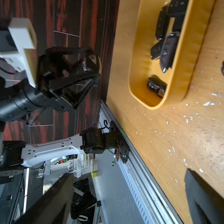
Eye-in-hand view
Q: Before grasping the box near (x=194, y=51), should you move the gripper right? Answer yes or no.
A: Yes
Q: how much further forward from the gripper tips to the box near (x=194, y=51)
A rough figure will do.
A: The along-axis distance from the fingertips to the box near (x=194, y=51) works out to 19 centimeters.
